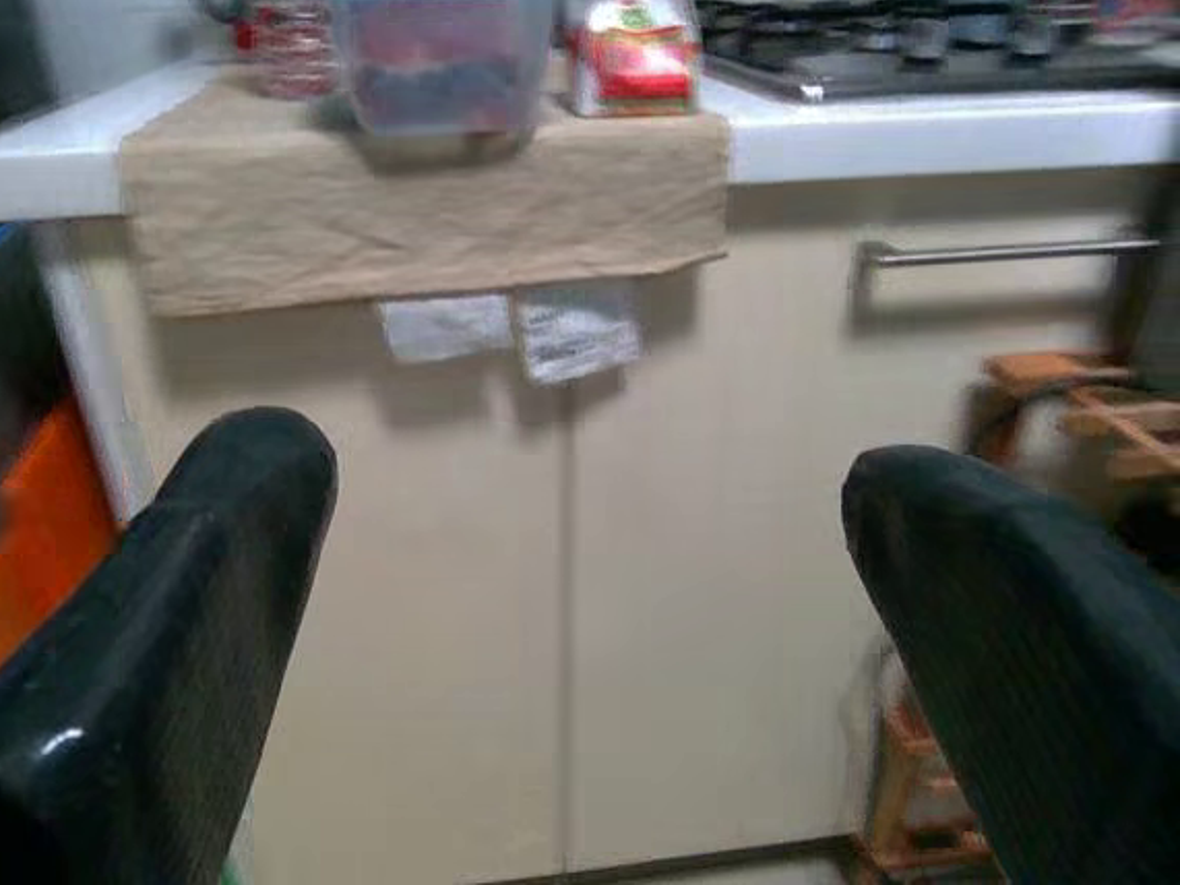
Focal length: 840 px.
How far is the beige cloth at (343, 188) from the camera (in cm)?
47.8
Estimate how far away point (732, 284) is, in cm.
55.5
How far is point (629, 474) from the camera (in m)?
0.616
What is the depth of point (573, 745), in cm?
75.2
